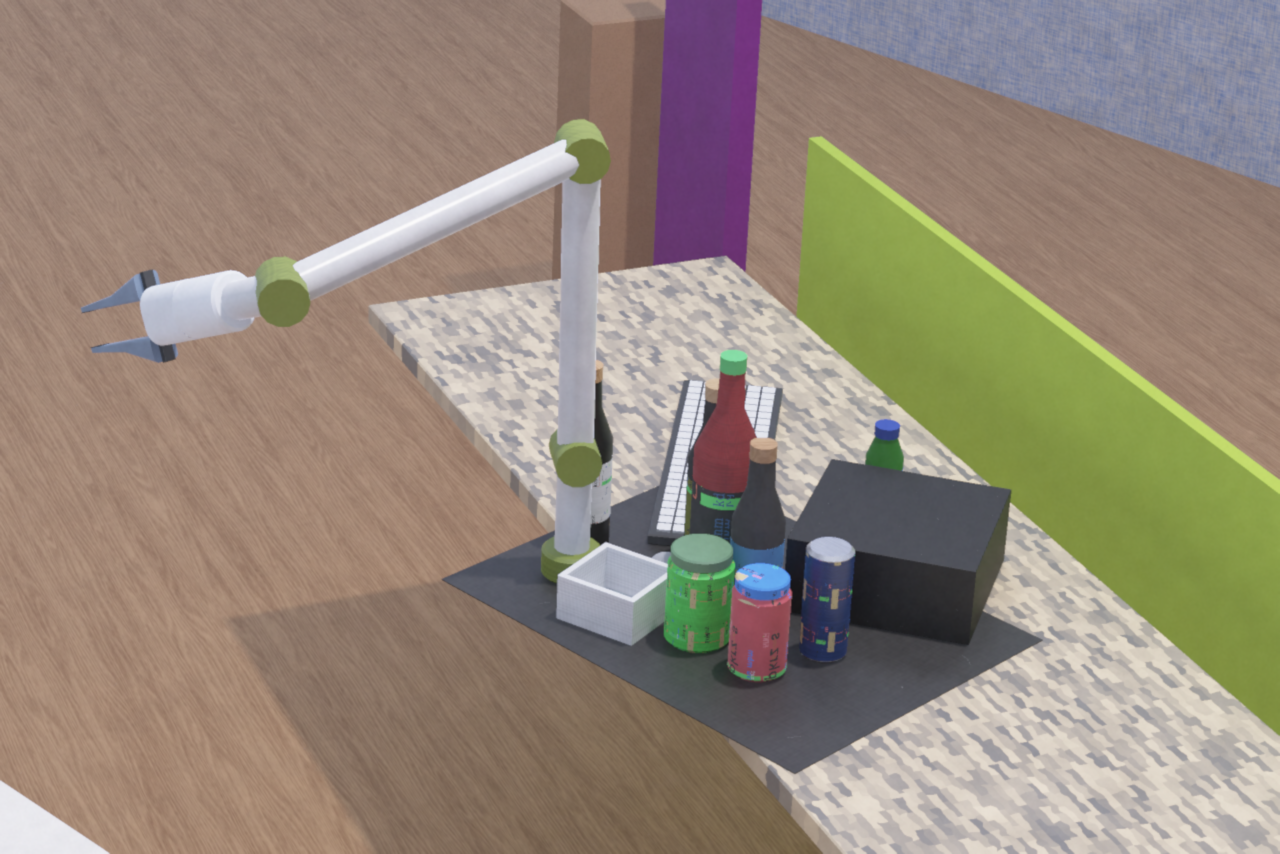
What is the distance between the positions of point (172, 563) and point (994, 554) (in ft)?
5.712

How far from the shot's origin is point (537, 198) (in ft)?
20.498

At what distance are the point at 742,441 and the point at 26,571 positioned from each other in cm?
176.5

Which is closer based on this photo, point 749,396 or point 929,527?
point 929,527

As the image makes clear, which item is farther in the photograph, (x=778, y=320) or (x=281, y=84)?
(x=281, y=84)

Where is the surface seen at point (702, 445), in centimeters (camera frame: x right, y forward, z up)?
(7.0, 339.4, -2.1)

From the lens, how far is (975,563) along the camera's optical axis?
338.7cm

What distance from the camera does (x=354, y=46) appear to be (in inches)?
277.08

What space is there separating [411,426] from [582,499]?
1.851 m

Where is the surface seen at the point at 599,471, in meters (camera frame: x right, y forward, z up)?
(-0.046, 3.439, -0.050)

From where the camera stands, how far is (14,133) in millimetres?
6453

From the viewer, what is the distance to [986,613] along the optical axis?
348.0cm

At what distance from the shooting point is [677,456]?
3.766 m

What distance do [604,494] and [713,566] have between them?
0.855 ft

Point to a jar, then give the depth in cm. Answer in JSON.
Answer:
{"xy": [759, 623], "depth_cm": 328.2}

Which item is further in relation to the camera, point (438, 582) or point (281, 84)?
point (281, 84)

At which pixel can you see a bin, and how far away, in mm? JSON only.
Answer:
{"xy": [613, 593], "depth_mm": 3373}

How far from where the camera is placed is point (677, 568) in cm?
333.8

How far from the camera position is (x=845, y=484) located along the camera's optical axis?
3.547 m
